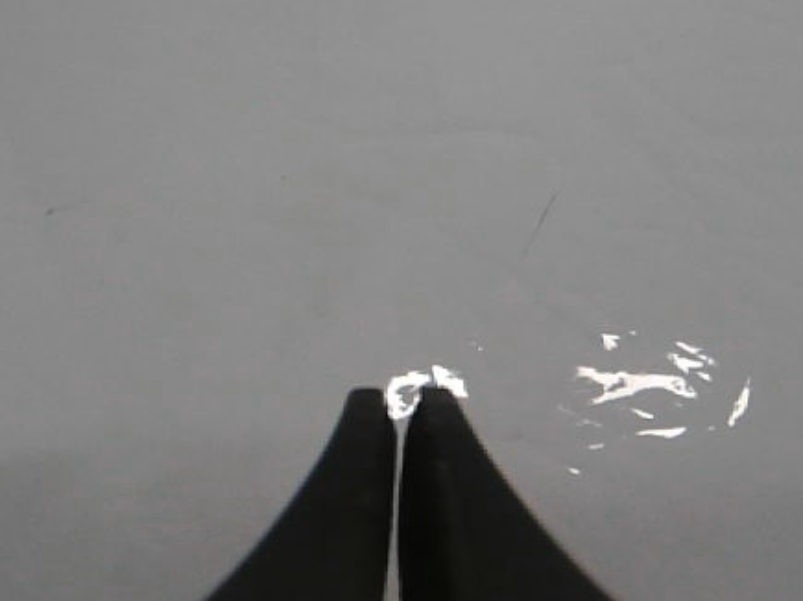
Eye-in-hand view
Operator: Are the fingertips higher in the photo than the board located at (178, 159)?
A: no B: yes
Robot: A
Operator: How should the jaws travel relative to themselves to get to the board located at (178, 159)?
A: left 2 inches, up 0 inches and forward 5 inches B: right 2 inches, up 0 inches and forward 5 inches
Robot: A
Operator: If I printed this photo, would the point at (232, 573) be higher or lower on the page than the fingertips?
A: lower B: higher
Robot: A
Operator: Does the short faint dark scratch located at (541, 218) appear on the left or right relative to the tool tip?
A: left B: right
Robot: B
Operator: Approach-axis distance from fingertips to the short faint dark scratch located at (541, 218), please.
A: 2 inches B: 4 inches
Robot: B
